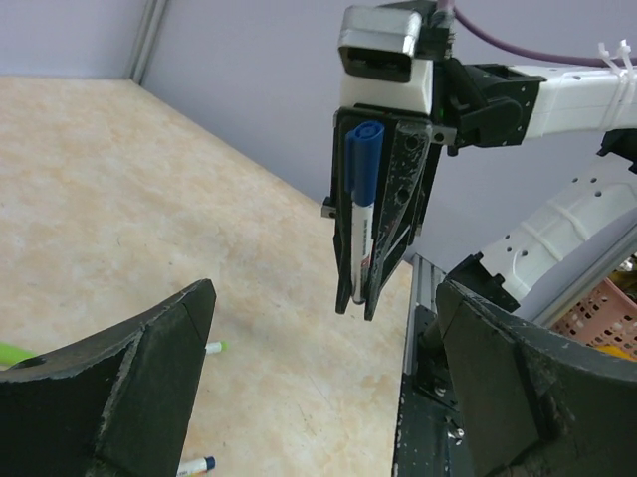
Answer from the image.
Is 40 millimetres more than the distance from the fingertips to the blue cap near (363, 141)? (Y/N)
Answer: N
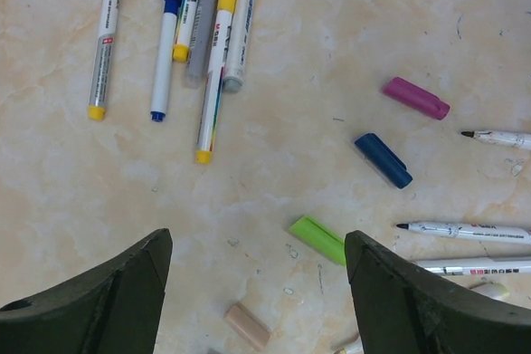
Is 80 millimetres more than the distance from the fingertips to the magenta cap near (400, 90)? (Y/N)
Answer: N
